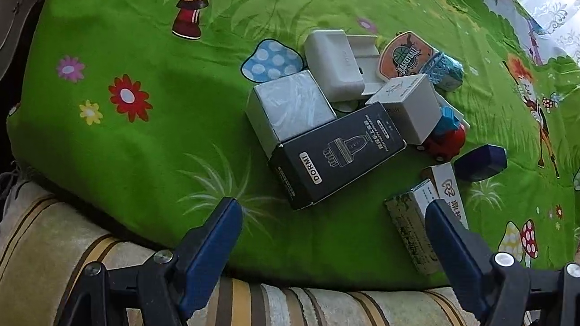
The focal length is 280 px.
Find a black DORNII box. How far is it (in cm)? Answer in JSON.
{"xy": [318, 163], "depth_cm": 16.0}
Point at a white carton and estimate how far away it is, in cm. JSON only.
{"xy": [408, 97], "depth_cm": 19.6}
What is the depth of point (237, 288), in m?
0.14
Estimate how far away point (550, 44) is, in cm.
53.7
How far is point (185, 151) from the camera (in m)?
0.17
